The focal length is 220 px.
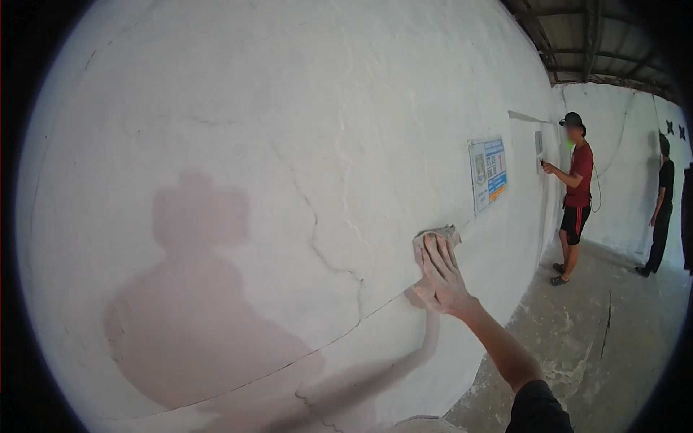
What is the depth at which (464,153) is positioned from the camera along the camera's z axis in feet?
1.28

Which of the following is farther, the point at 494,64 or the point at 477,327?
the point at 494,64

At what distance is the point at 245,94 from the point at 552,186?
2.88 metres

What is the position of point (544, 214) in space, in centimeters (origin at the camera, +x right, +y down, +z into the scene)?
(195.8, -4.9, 174.0)

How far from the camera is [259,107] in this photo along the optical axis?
0.588 feet

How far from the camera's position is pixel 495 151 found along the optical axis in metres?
0.49

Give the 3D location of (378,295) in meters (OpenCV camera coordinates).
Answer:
(0.028, 0.106, 0.300)

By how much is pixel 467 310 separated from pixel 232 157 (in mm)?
440

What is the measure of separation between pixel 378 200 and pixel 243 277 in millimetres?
184

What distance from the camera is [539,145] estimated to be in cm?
126.8

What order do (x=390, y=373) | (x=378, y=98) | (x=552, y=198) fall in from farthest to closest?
(x=552, y=198)
(x=390, y=373)
(x=378, y=98)

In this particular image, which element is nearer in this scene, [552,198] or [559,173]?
[559,173]

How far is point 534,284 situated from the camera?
5.861 ft

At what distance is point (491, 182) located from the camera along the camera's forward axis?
48.5 cm

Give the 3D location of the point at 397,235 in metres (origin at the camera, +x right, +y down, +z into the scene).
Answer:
(0.055, 0.022, 0.307)

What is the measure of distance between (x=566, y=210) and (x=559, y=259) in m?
0.78

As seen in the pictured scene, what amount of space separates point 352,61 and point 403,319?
43.8 cm

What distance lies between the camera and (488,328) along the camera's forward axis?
0.34 metres

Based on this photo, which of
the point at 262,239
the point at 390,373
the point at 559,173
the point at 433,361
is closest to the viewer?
the point at 262,239

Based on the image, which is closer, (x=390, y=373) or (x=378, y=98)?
(x=378, y=98)

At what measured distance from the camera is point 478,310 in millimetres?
359

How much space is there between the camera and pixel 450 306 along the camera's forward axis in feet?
1.18

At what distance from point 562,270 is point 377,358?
267.9 centimetres
